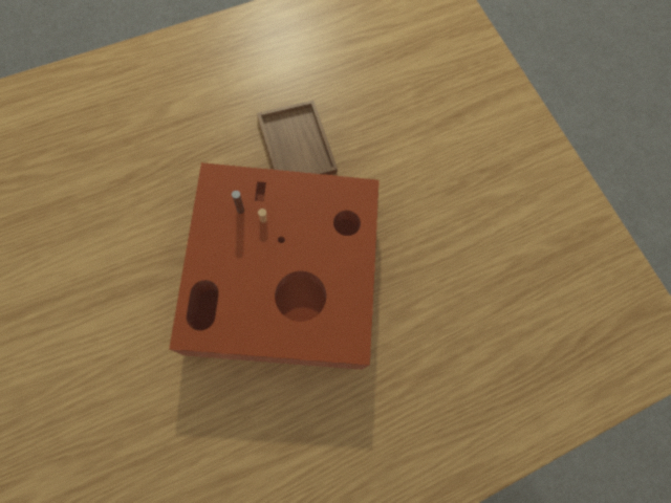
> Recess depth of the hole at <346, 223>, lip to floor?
Roughly 2.7 centimeters.
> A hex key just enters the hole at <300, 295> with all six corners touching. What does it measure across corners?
Roughly 4.9 centimeters.
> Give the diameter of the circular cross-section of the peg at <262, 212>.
Roughly 0.8 centimeters.
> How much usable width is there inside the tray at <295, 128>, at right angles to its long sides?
Roughly 6.2 centimeters.
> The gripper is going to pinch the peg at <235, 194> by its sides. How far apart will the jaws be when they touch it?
Roughly 0.8 centimeters.
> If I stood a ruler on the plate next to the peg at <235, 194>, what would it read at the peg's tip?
Roughly 3.9 centimeters.
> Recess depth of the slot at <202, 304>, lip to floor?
Roughly 4.2 centimeters.
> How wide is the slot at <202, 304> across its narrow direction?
Roughly 2.7 centimeters.
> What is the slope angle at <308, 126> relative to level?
Roughly 0 deg.
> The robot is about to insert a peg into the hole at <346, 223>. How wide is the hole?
Roughly 2.8 centimeters.
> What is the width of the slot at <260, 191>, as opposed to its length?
Roughly 0.9 centimeters.
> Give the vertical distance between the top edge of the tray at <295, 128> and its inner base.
Roughly 0.8 centimeters.
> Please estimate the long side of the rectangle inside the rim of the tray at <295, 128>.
Roughly 8.8 centimeters.
